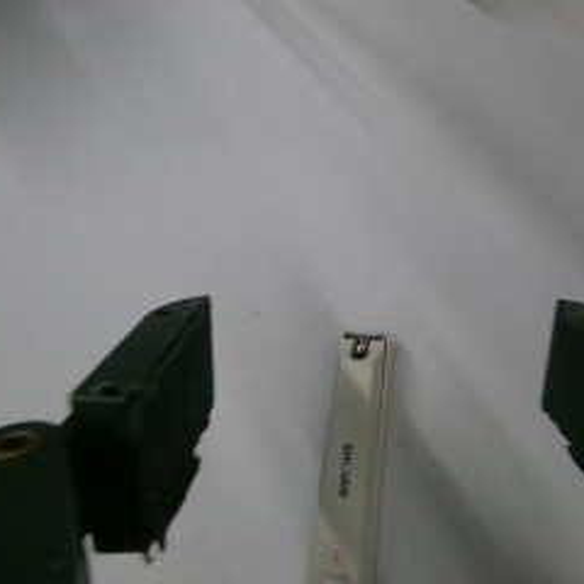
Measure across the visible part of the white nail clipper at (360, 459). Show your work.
Actual size: about 1.5 cm
Edge pixels: (325, 457), (383, 461)
Size in the image = sqrt((383 - 325)^2 + (461 - 457)^2) = 58 px
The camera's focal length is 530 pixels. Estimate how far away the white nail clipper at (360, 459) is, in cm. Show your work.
Depth = focal length * actual size / size in the image = 530 * 1.5 / 58 = 13.7 cm
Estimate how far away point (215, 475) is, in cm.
13.6
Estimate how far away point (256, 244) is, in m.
0.163
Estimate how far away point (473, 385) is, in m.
0.134
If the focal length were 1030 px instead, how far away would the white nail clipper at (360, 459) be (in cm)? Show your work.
Depth = focal length * actual size / size in the image = 1030 * 1.5 / 58 = 26.6 cm
